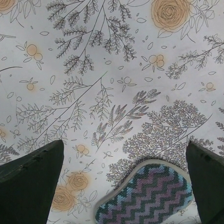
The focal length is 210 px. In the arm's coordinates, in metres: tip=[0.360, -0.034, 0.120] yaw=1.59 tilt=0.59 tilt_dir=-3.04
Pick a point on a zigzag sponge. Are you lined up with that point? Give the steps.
Zigzag sponge: pixel (148, 195)
Going straight down, the gripper lands at: (129, 109)
Offset right in the picture ≈ 0.025 m
Offset up in the picture ≈ -0.108 m
Picture right, in the arm's axes = (cos(yaw), sin(yaw)) = (cos(1.59), sin(1.59)) = (-0.019, 1.000)
Picture up, in the arm's axes = (-sin(yaw), cos(yaw)) = (-1.000, -0.019)
Move = offset right × picture right + offset up × picture up = 0.025 × (-0.019, 1.000) + (-0.108) × (-1.000, -0.019) = (0.108, 0.027) m
Target = tip + move = (0.360, -0.034) + (0.108, 0.027) = (0.468, -0.007) m
Distance to move = √(0.108² + 0.027²) = 0.111 m
Lined up (within 0.02 m)? 0.111 ≥ 0.02, so no
